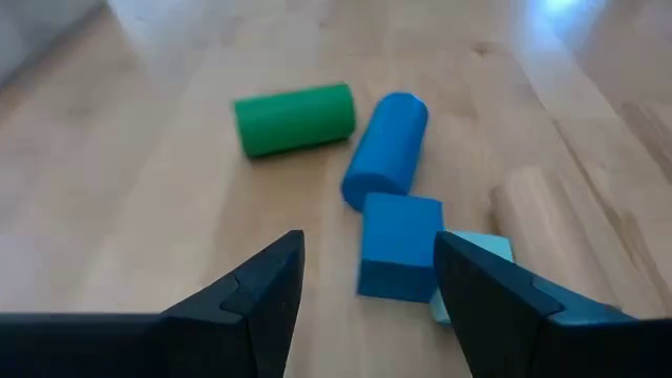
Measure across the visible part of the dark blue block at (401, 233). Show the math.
Actual size ≈ 3.9 cm
Edge pixels: (394, 298), (405, 197)
Apparent size = √((405 − 394)² + (298 − 197)²) = 102 px
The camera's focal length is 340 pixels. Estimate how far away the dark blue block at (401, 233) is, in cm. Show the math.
Distance from the camera = focal length × actual size ÷ apparent size = 340 × 3.9 ÷ 102 = 13.0 cm
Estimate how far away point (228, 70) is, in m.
0.238
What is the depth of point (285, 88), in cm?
22.6
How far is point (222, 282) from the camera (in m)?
0.071
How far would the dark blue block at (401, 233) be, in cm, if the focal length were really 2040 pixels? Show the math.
Distance from the camera = focal length × actual size ÷ apparent size = 2040 × 3.9 ÷ 102 = 78.0 cm
